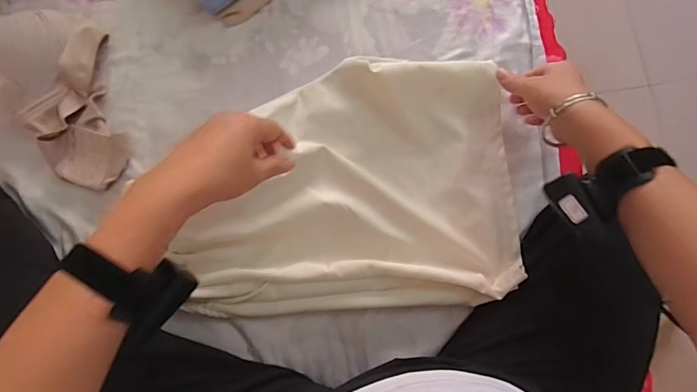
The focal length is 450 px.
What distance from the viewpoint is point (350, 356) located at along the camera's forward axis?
55.2 centimetres

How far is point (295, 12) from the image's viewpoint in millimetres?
608

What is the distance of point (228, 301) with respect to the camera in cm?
53.2

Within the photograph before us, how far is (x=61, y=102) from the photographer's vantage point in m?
0.581

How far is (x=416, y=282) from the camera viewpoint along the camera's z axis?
0.529m

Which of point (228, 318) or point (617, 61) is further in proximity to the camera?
point (617, 61)

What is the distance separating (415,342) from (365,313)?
0.072 meters

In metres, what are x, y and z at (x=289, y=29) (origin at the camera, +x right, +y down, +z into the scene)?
(-0.079, -0.223, 0.603)

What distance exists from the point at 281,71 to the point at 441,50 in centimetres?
21.1

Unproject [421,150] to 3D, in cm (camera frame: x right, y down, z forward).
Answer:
(9.0, -5.7, 56.1)

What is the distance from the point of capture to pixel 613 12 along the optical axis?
115.3 cm

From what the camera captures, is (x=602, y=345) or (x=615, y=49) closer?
(x=602, y=345)

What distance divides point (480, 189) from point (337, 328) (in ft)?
0.799

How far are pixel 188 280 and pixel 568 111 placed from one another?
1.237ft

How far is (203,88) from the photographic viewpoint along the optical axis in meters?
0.599

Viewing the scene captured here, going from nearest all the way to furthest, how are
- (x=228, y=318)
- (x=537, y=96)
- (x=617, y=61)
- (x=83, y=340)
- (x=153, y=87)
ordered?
(x=83, y=340) → (x=537, y=96) → (x=228, y=318) → (x=153, y=87) → (x=617, y=61)

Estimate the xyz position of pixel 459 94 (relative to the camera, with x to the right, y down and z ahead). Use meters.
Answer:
(0.134, -0.122, 0.546)

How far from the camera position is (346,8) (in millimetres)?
599

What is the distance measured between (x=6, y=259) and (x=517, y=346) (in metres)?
0.544

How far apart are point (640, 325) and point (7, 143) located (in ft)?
2.617

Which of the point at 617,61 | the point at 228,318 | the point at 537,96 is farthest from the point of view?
the point at 617,61

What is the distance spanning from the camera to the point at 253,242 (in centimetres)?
54.3

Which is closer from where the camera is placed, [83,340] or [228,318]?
[83,340]
